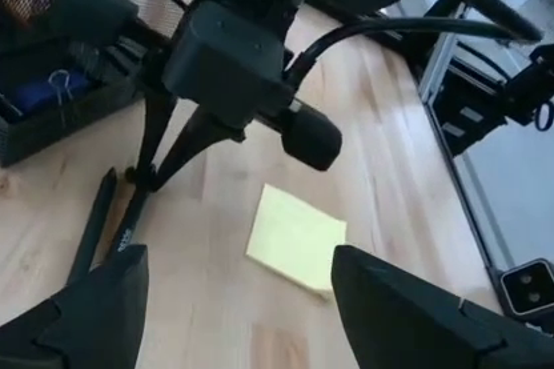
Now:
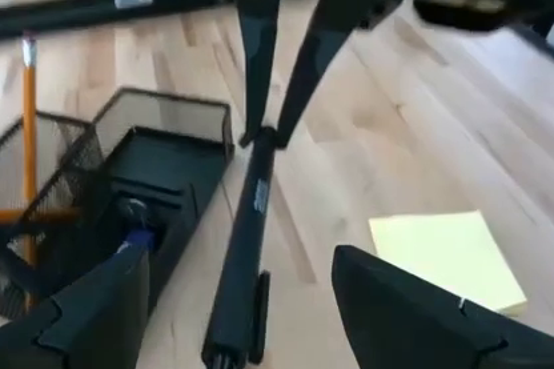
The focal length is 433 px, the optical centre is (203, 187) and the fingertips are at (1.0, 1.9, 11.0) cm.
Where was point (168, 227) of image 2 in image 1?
[105, 85]
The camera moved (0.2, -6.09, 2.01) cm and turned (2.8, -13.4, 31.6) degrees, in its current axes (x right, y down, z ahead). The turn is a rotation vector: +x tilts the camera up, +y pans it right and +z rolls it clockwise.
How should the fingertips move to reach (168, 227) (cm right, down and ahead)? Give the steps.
In image 1: (105, 85)
Lens distortion: small
Corrected for the turn = (105, 85) rotated by (-2.8, 13.4, -31.6) degrees = (172, 146)
Parallax in y = 146 − 227 = -81 px
Pixels from centre = 146 − 187 = -41 px
Depth = (focal length × move down − pixels from centre × move ahead) ÷ parallax = (433 × (-6.09) − (-41) × 2.01) ÷ (-81) = (-2636.97 − (-82.41)) ÷ (-81) = -2554.56 ÷ (-81) = 31.5 cm
Right of the camera = (x − centre x) × depth ÷ focal length = (168 − 203) × 31.5 ÷ 433 = -2.5 cm
Down from the camera = (y − centre y) × depth ÷ focal length = (227 − 187) × 31.5 ÷ 433 = 2.9 cm
From the fingertips = (right, down, depth) − fingertips = (-2.5, 2.9, 31.5) − (1.0, 1.9, 11.0) = (-3.5, 1.0, 20.5) cm
Between the fingers? no
